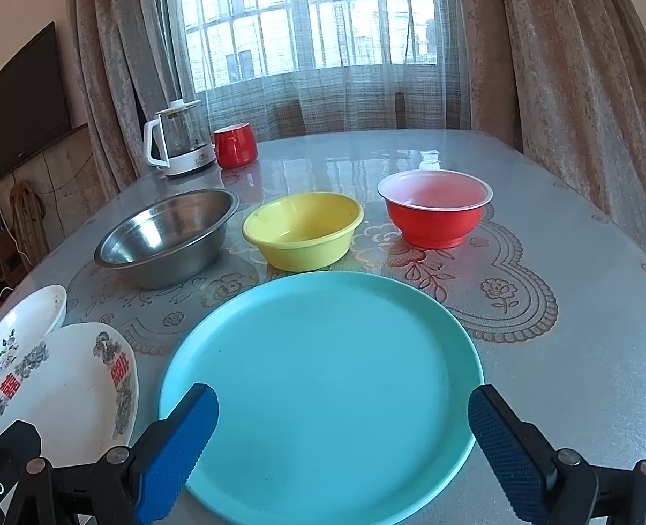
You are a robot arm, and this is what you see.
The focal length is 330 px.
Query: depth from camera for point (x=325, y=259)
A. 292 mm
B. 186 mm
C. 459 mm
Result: A
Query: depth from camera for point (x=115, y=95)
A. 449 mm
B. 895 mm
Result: B
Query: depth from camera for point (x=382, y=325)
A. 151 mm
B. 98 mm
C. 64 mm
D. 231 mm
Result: D
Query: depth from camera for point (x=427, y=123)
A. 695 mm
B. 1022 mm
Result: B
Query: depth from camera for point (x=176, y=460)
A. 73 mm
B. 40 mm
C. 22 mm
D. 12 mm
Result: A
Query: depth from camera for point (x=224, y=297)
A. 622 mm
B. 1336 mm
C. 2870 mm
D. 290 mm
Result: D
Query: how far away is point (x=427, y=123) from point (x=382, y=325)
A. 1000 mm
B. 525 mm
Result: A
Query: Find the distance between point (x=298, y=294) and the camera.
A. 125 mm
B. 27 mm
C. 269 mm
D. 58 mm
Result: C
